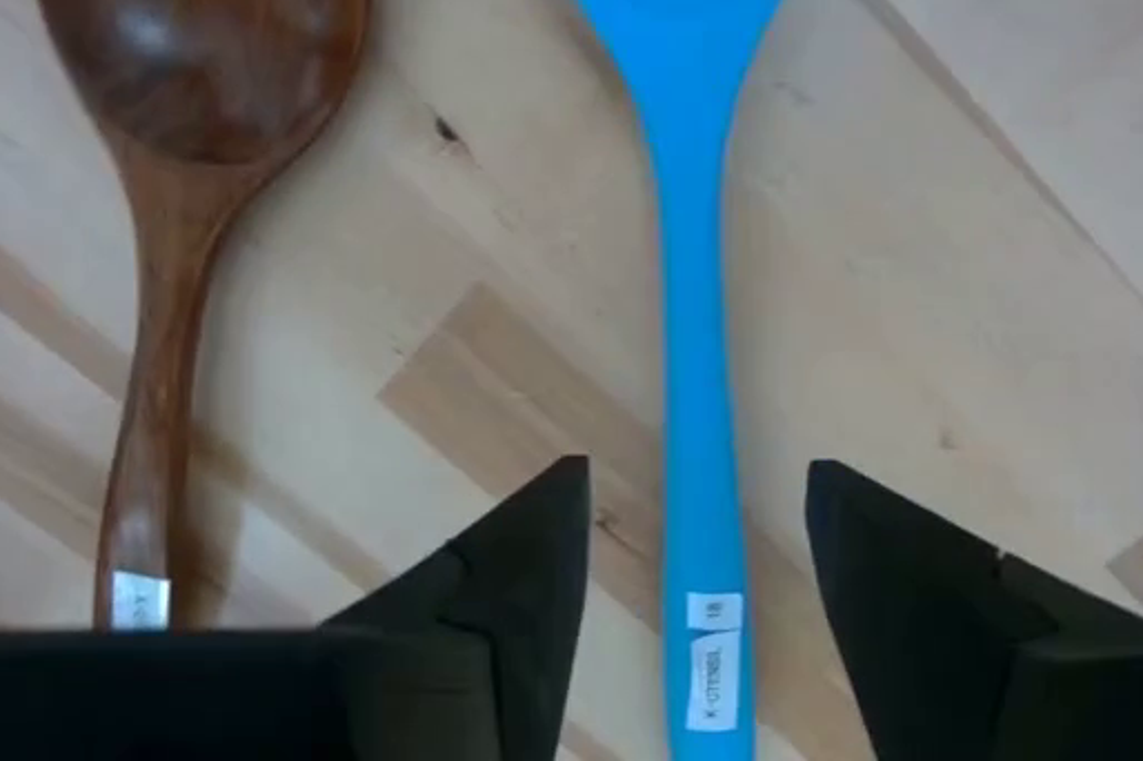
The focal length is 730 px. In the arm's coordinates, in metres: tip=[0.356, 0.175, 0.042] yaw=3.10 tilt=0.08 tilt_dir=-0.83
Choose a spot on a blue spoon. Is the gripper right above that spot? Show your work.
Blue spoon: pixel (688, 294)
Where the gripper would land: (696, 394)
Gap right in the image ~ -0.002 m
Gap up in the image ~ 0.021 m
Image right, in the arm's axes = (cos(yaw), sin(yaw)) = (cos(3.10), sin(3.10)) = (-0.999, 0.042)
Image up, in the arm's axes = (-sin(yaw), cos(yaw)) = (-0.042, -0.999)
Move = gap right * image right + gap up * image up = -0.002 * (-0.999, 0.042) + 0.021 * (-0.042, -0.999) = (0.001, -0.021) m
Goal = tip + move = (0.356, 0.175) + (0.001, -0.021) = (0.357, 0.154) m
Distance to move = sqrt(0.001**2 + (-0.021)**2) = 0.021 m
Lined up (within 0.02 m)? 0.021 >= 0.02, so no
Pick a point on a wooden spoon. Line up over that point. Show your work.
Wooden spoon: pixel (154, 228)
Where the gripper would land: (696, 394)
Gap right in the image ~ -0.108 m
Gap up in the image ~ 0.034 m
Image right, in the arm's axes = (cos(yaw), sin(yaw)) = (cos(3.10), sin(3.10)) = (-0.999, 0.042)
Image up, in the arm's axes = (-sin(yaw), cos(yaw)) = (-0.042, -0.999)
Move = gap right * image right + gap up * image up = -0.108 * (-0.999, 0.042) + 0.034 * (-0.042, -0.999) = (0.106, -0.039) m
Goal = tip + move = (0.356, 0.175) + (0.106, -0.039) = (0.462, 0.136) m
Distance to move = sqrt(0.106**2 + (-0.039)**2) = 0.113 m
Lined up before the move (within 0.02 m)? 0.113 >= 0.02, so no
